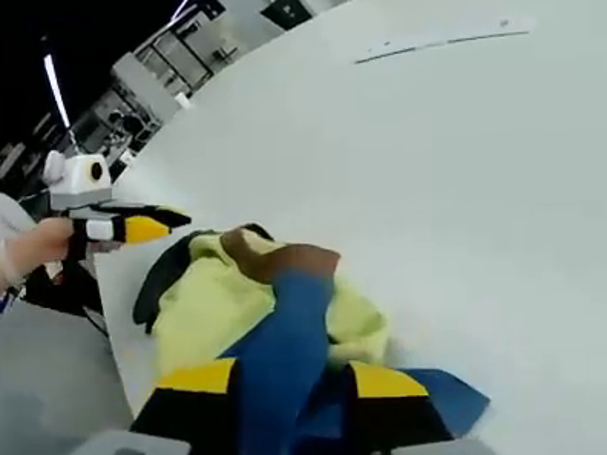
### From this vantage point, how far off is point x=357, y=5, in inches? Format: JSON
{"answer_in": 32.4}

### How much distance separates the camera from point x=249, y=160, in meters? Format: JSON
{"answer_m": 0.464}

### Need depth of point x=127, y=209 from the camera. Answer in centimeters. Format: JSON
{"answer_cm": 32.9}

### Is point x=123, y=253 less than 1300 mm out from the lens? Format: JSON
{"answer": true}

